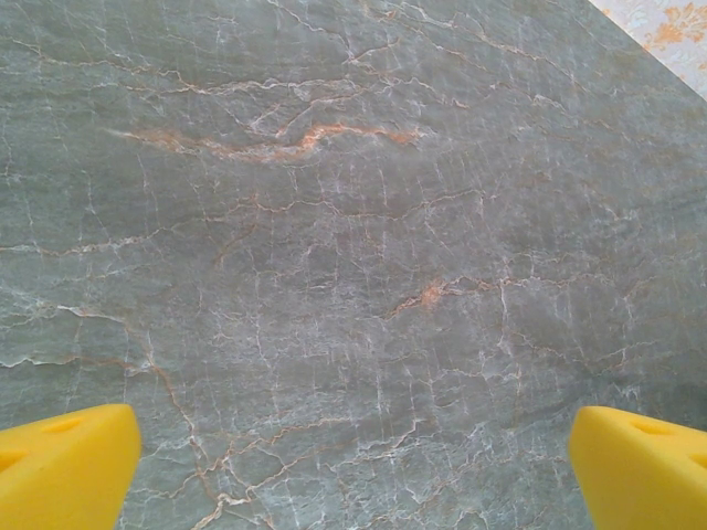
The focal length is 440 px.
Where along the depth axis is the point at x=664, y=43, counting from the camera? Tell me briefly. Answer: The point at x=664, y=43 lies at roughly 46.1 centimeters from the camera.
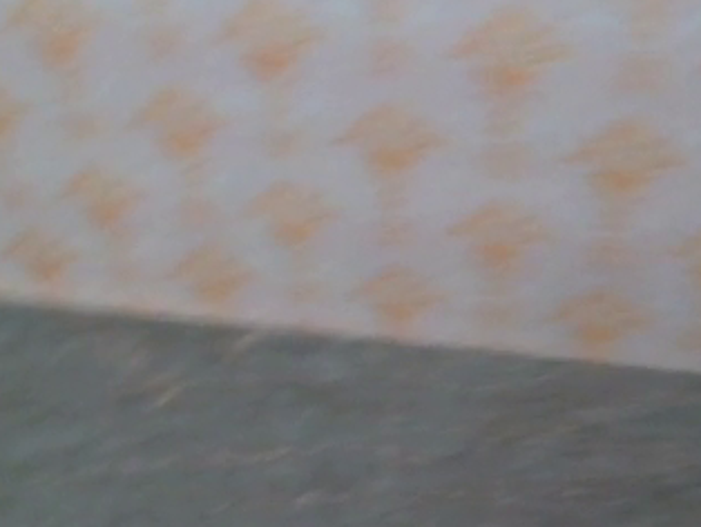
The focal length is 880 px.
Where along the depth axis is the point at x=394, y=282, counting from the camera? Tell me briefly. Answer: The point at x=394, y=282 lies at roughly 62.2 centimeters from the camera.
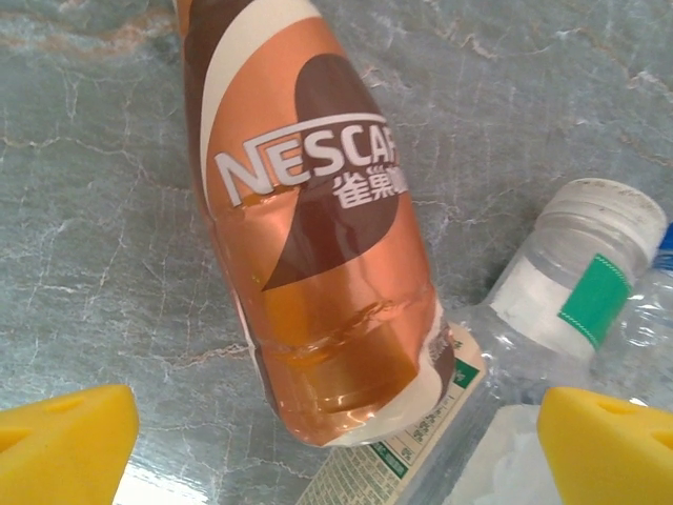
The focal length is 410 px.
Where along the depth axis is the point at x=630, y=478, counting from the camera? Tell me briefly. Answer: The point at x=630, y=478 lies at roughly 6.7 centimeters from the camera.
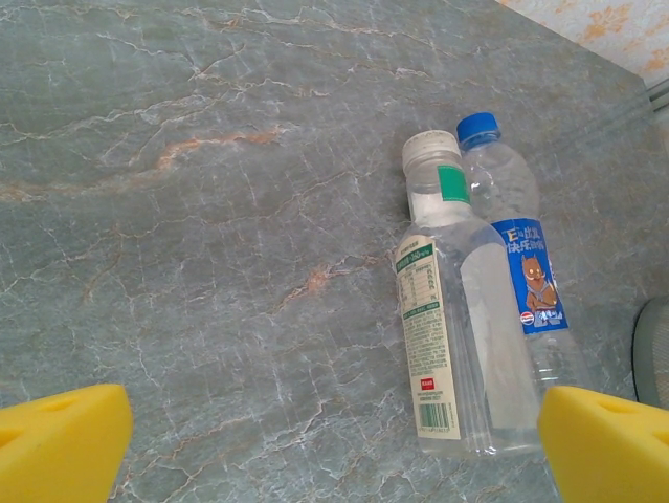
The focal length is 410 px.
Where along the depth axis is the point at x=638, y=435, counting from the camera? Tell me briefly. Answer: The point at x=638, y=435 lies at roughly 6.8 centimeters from the camera.
